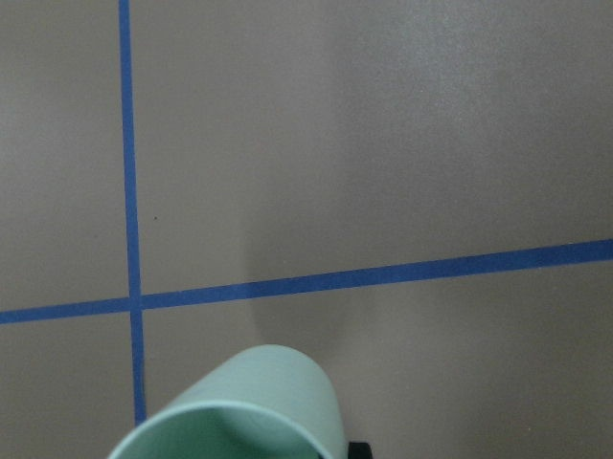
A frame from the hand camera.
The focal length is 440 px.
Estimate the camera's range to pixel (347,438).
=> 251 millimeters
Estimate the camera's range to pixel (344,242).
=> 261 millimeters
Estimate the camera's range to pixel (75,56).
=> 348 millimeters
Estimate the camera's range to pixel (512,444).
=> 223 millimeters
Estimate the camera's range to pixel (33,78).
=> 361 millimeters
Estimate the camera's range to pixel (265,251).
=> 278 millimeters
